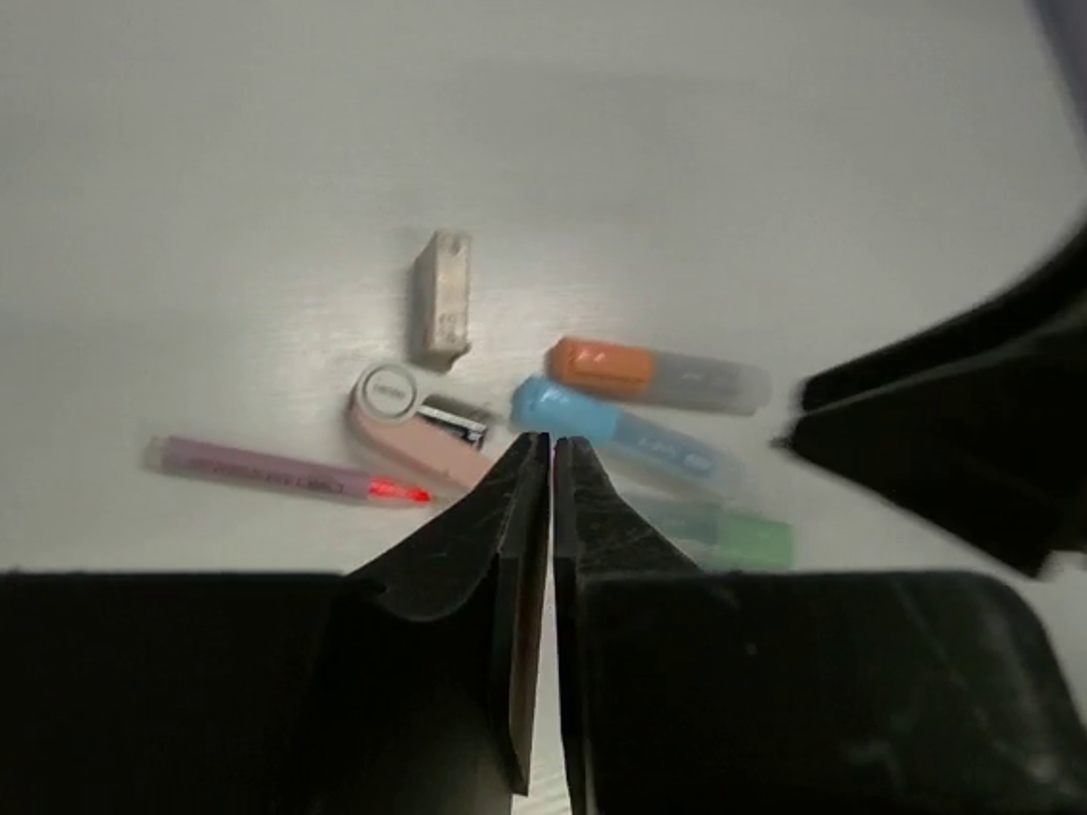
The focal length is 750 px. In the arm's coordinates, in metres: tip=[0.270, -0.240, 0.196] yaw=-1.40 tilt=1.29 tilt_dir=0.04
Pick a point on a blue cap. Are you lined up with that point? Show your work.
Blue cap: pixel (550, 408)
Going straight down, the gripper lands at: (375, 556)
Error right in the image ≈ 0.071 m
Error up in the image ≈ 0.069 m
Image right, in the arm's axes = (cos(yaw), sin(yaw)) = (cos(-1.40), sin(-1.40)) = (0.170, -0.985)
Image up, in the arm's axes = (-sin(yaw), cos(yaw)) = (0.985, 0.170)
Move = error right * image right + error up * image up = 0.071 * (0.170, -0.985) + 0.069 * (0.985, 0.170) = (0.080, -0.058) m
Target = tip + move = (0.270, -0.240) + (0.080, -0.058) = (0.350, -0.298) m
Distance to move = sqrt(0.080^2 + (-0.058)^2) = 0.099 m
Lined up (within 0.02 m)? 0.099 >= 0.02, so no
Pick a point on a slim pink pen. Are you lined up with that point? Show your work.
Slim pink pen: pixel (180, 456)
Going straight down, the gripper lands at: (375, 556)
Error right in the image ≈ -0.078 m
Error up in the image ≈ 0.033 m
Image right, in the arm's axes = (cos(yaw), sin(yaw)) = (cos(-1.40), sin(-1.40)) = (0.170, -0.985)
Image up, in the arm's axes = (-sin(yaw), cos(yaw)) = (0.985, 0.170)
Move = error right * image right + error up * image up = -0.078 * (0.170, -0.985) + 0.033 * (0.985, 0.170) = (0.019, 0.082) m
Target = tip + move = (0.270, -0.240) + (0.019, 0.082) = (0.289, -0.158) m
Distance to move = sqrt(0.019^2 + 0.082^2) = 0.084 m
Lined up (within 0.02 m)? 0.084 >= 0.02, so no
